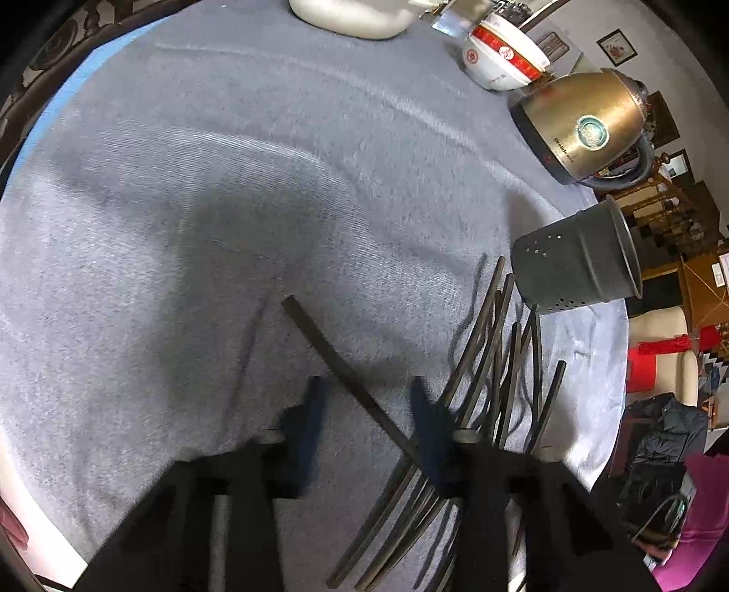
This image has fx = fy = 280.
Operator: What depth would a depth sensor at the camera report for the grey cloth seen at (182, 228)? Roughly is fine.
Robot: About 11 cm.
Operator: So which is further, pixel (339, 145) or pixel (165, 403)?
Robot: Pixel (339, 145).
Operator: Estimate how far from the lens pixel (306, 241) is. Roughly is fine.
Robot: About 14 cm.
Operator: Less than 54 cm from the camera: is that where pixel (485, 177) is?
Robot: Yes.
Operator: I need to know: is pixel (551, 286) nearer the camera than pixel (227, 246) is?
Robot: No.
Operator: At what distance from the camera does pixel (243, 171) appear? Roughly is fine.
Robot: About 13 cm.
